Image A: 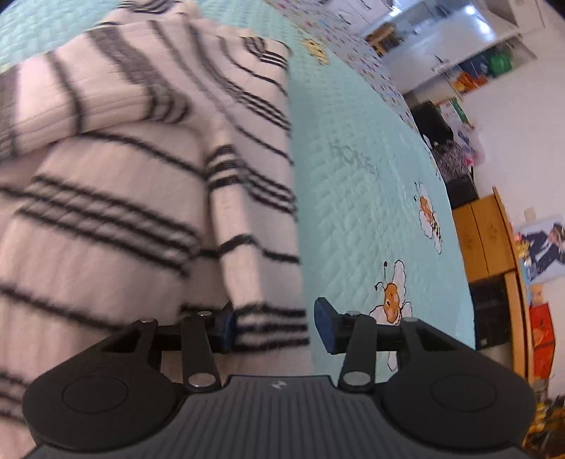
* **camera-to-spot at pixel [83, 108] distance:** 9.7 cm
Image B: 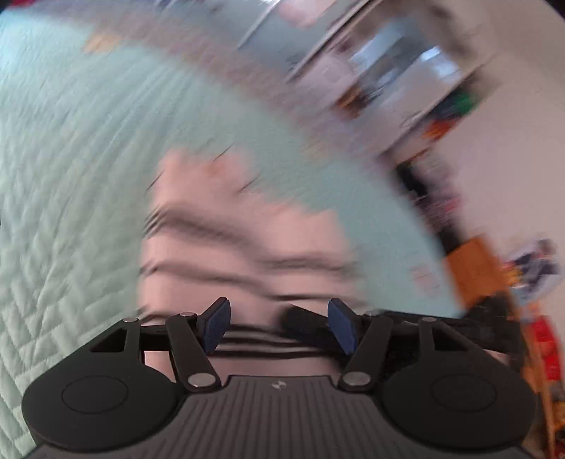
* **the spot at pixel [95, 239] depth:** 16.0 cm
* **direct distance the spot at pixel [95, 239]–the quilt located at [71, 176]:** 7.0 cm
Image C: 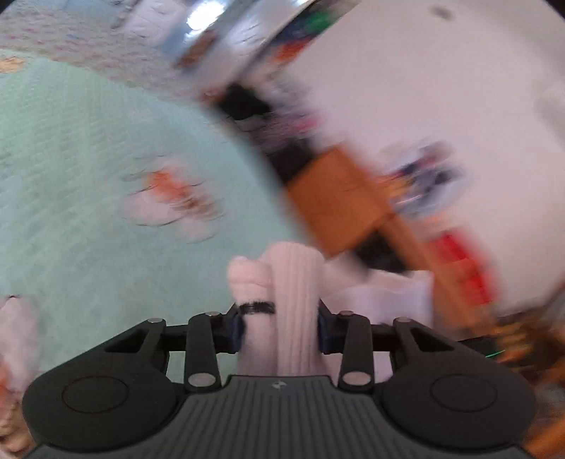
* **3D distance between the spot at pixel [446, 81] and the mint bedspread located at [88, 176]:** 184.5 cm
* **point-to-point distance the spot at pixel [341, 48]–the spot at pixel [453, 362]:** 217.6 cm
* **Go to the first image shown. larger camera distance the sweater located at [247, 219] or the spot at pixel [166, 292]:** The sweater located at [247, 219]
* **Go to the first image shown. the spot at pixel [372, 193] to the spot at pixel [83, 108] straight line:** 34.1 cm
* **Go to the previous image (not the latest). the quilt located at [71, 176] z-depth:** 16.9 cm
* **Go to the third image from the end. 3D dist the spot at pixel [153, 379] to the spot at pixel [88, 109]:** 13.4 cm
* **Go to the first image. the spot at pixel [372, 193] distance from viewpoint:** 34.5 cm
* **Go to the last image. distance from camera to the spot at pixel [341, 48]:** 158.8 cm
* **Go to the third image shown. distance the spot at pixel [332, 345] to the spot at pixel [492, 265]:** 149.9 cm
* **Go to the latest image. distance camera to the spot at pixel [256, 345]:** 10.6 cm
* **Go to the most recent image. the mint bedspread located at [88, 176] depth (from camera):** 16.8 cm
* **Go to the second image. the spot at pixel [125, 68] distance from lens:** 31.4 cm
